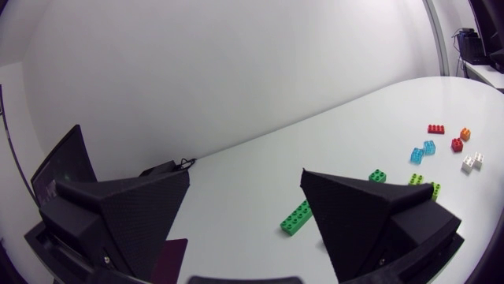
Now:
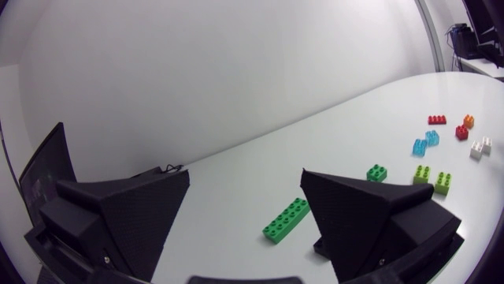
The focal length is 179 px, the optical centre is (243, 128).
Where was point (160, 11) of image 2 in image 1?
[170, 8]
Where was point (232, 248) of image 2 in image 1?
[253, 239]
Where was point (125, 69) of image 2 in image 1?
[136, 66]
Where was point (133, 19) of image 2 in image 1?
[142, 15]
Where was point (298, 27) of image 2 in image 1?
[308, 27]
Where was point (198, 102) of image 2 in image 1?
[211, 99]
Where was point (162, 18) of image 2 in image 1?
[173, 15]
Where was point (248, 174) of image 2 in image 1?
[262, 171]
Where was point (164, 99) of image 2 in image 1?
[177, 96]
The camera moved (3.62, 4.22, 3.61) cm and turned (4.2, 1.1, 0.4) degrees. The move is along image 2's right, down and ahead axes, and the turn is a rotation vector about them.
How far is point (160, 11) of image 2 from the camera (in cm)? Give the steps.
In image 1: (170, 8)
Lens distortion: too large to triangulate
Depth ≈ 64.9 cm
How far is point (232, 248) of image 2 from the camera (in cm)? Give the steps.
In image 1: (253, 239)
Lens distortion: too large to triangulate
Depth ≈ 27.3 cm
